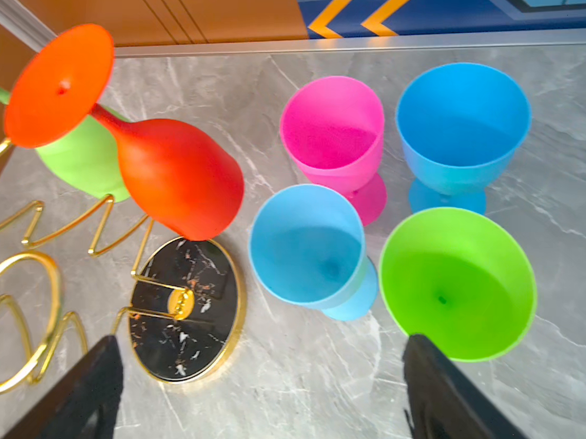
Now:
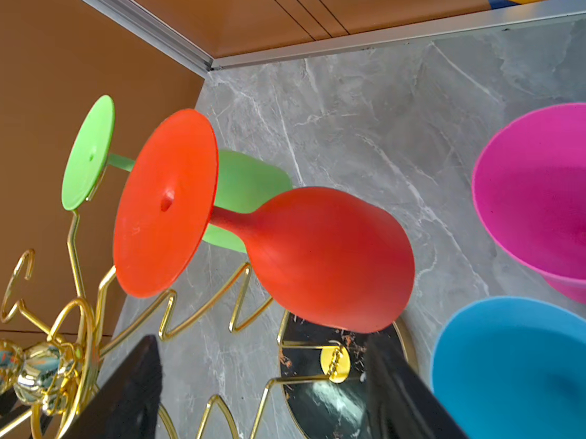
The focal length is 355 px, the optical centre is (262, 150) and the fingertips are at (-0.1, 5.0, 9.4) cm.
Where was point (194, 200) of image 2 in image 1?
[89, 88]
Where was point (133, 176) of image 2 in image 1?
[23, 77]
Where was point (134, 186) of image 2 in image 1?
[27, 81]
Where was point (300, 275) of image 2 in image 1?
[159, 169]
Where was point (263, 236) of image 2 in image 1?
[135, 137]
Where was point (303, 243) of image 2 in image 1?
[166, 148]
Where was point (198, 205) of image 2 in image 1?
[92, 92]
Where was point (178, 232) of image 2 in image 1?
[72, 110]
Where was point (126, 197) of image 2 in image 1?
[18, 90]
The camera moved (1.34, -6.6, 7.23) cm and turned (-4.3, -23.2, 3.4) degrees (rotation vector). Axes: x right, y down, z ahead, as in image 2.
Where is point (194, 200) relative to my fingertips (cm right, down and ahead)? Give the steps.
In image 1: (89, 88)
Lens distortion: small
Corrected for the turn = (89, 88) rotated by (4.3, 23.2, -3.4) degrees = (240, 73)
Disparity in y = 73 - 200 = -127 px
Pixels from centre = 73 - 150 = -77 px
Depth = (focal length * move down - pixels from centre * move ahead) / disparity = (355 * (-6.6) - (-77) * 7.23) / (-127) = (-2343 - (-556.71)) / (-127) = -1786.29 / (-127) = 14.1 cm
Right of the camera ≈ -2.7 cm
Down from the camera ≈ 1.8 cm
From the fingertips = (right, down, depth) - fingertips = (-2.7, 1.8, 14.1) - (-0.1, 5.0, 9.4) = (-2.6, -3.2, 4.7) cm
Between the fingers? no
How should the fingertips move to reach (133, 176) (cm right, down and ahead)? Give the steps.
In image 1: (23, 77)
Lens distortion: small
Corrected for the turn = (23, 77) rotated by (4.3, 23.2, -3.4) degrees = (189, 71)
Disparity in y = 71 - 176 = -105 px
Pixels from centre = 71 - 150 = -79 px
Depth = (focal length * move down - pixels from centre * move ahead) / disparity = (355 * (-6.6) - (-79) * 7.23) / (-105) = (-2343 - (-571.17)) / (-105) = -1771.83 / (-105) = 16.9 cm
Right of the camera = (x - centre x) * depth / focal length = (133 - 262) * 16.9 / 355 = -6.1 cm
Down from the camera = (y - centre y) * depth / focal length = (176 - 150) * 16.9 / 355 = 1.2 cm
From the fingertips = (right, down, depth) - fingertips = (-6.1, 1.2, 16.9) - (-0.1, 5.0, 9.4) = (-6.0, -3.8, 7.5) cm
Between the fingers? no
